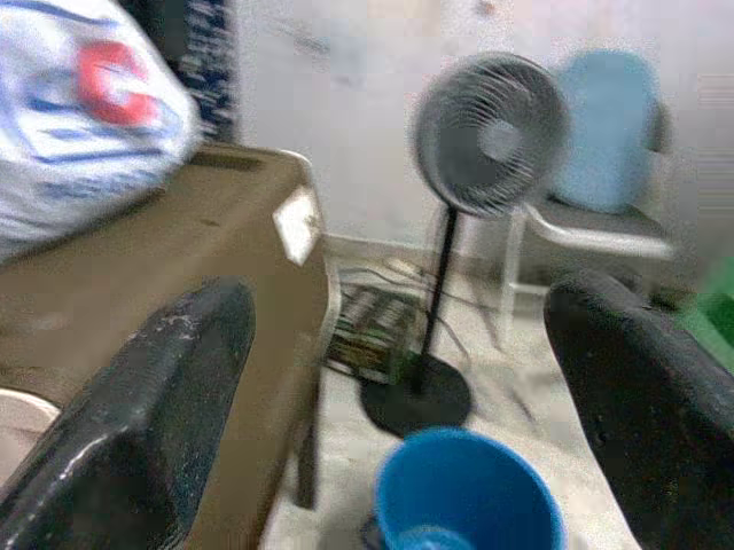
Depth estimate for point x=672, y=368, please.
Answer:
64 millimetres
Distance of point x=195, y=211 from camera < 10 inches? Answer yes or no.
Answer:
No
